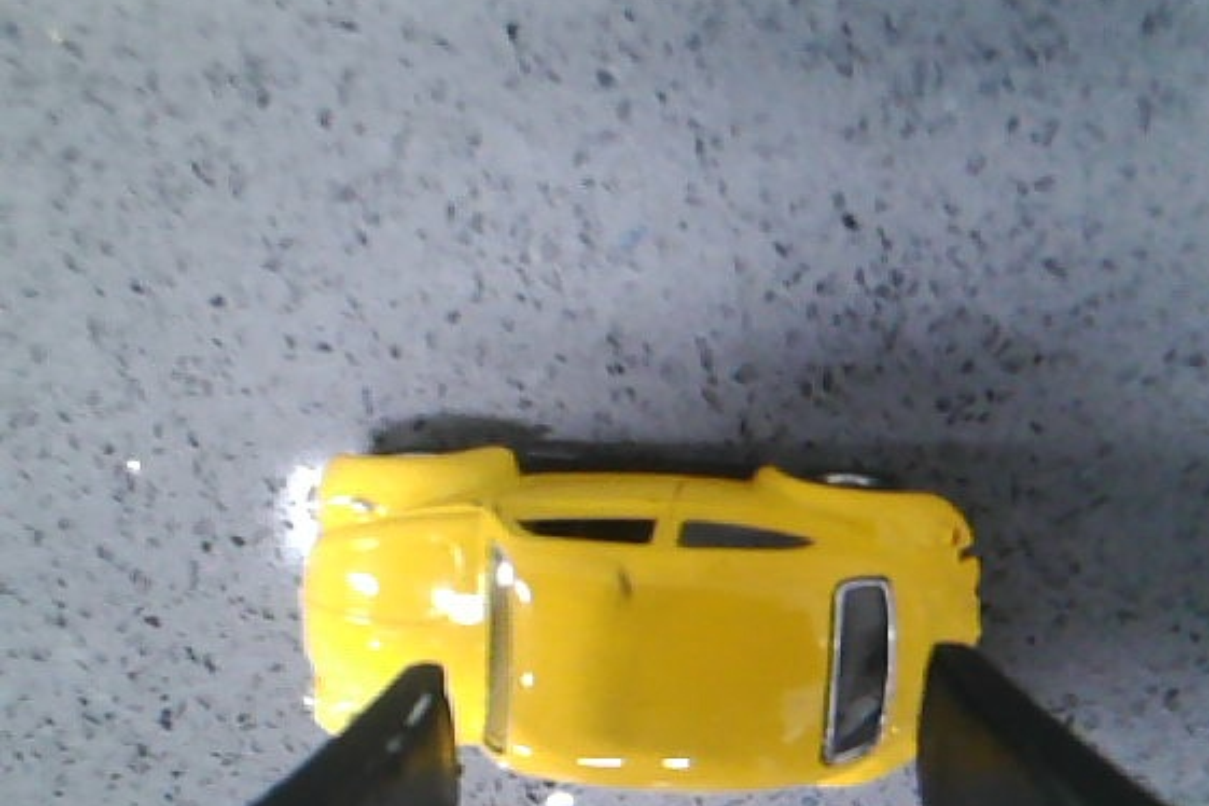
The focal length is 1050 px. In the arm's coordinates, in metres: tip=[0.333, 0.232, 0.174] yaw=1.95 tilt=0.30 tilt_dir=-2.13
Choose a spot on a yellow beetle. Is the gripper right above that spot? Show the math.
Yellow beetle: pixel (634, 630)
Spot straight below the gripper: (730, 669)
Offset right in the picture ≈ -0.013 m
Offset up in the picture ≈ 0.006 m
Picture right, in the arm's axes = (cos(yaw), sin(yaw)) = (cos(1.95), sin(1.95)) = (-0.370, 0.929)
Picture up, in the arm's axes = (-sin(yaw), cos(yaw)) = (-0.929, -0.370)
Move = offset right × picture right + offset up × picture up = -0.013 × (-0.370, 0.929) + 0.006 × (-0.929, -0.370) = (-0.001, -0.014) m
Target = tip + move = (0.333, 0.232) + (-0.001, -0.014) = (0.332, 0.218) m
Length of the move = √((-0.001)² + (-0.014)²) = 0.014 m
Lined up (within 0.02 m)? 0.014 < 0.02, so yes
